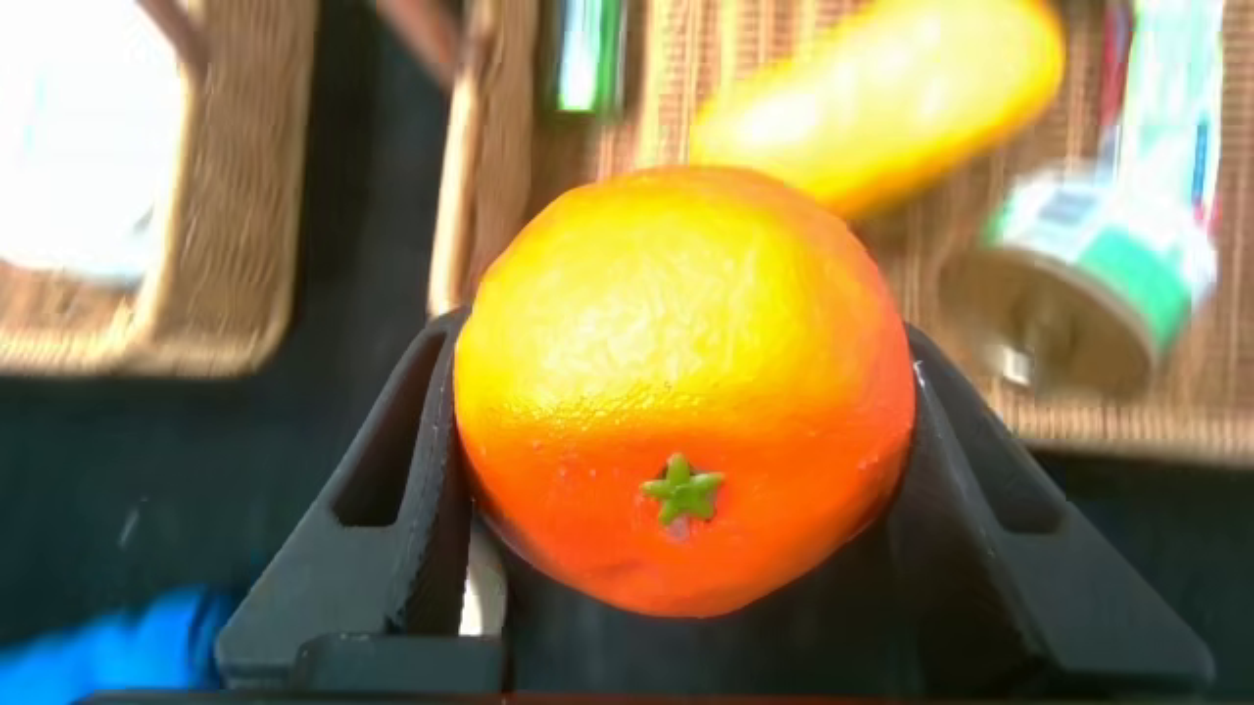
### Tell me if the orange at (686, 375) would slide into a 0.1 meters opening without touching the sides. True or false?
True

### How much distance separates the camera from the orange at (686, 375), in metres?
0.084

